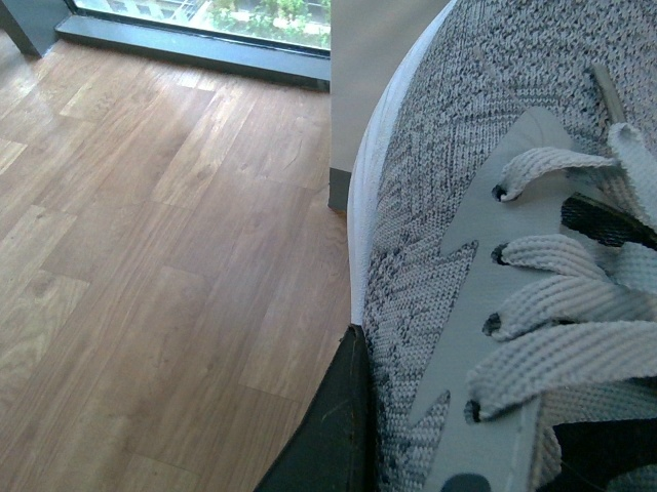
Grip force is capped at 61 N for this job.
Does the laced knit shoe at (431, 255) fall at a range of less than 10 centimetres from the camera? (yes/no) yes
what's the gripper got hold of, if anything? a grey knit shoe
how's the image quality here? a bit soft and grainy, daylight from the window
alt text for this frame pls Close-up of a grey knit lace-up shoe above a wood-look floor, with a window in the background.
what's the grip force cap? 61 N
